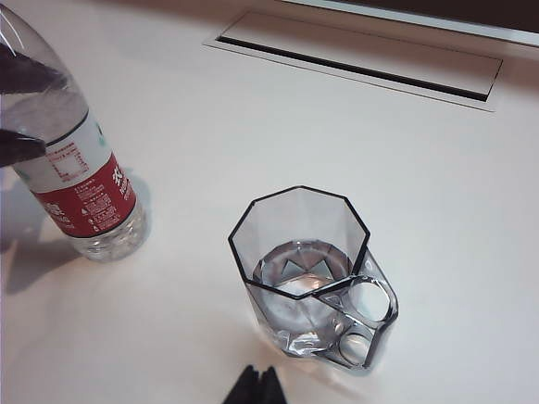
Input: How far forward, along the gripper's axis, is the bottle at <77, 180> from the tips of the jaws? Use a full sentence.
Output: The bottle at <77, 180> lies ahead of the gripper tips, along the gripper axis, by 7.8 inches.
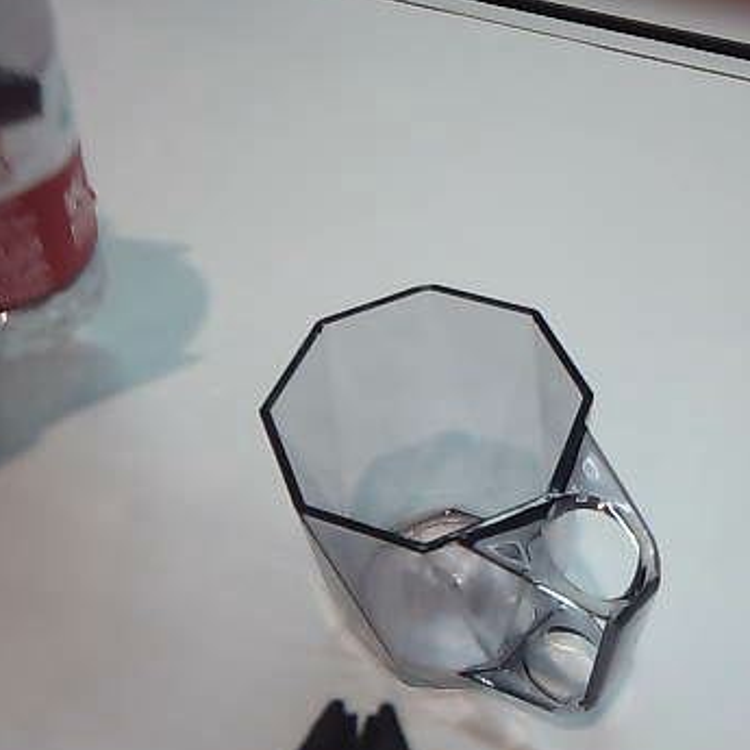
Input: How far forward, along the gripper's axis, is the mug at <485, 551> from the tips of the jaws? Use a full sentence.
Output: The mug at <485, 551> lies ahead of the gripper tips, along the gripper axis, by 4.1 inches.
